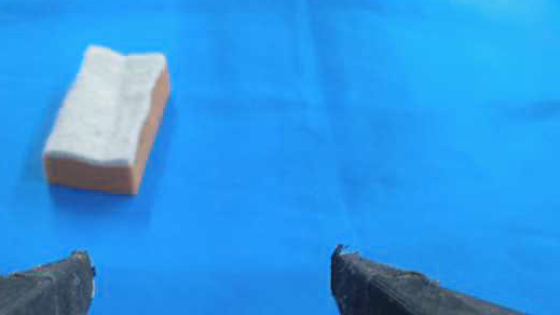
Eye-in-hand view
Input: What width must the gripper clear to close on the sponge @ (103, 133)? Tell me briefly.
Output: Somewhere near 6.1 cm.
Input: For this image, determine the depth of the sponge @ (103, 133). Tell me briefly.
Output: I'd say 41.0 cm.
